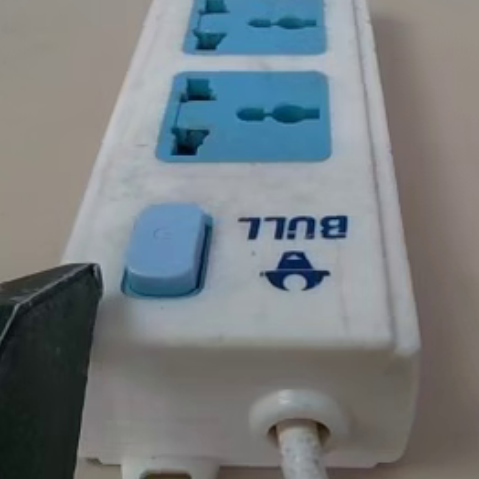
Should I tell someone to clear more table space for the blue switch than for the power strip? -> no
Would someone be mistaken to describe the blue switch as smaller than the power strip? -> no
